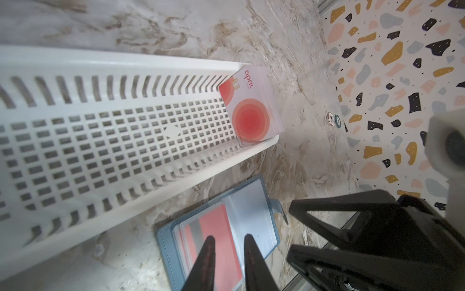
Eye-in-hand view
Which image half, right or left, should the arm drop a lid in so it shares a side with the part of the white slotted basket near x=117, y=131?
left

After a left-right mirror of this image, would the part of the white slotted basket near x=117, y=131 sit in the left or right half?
right

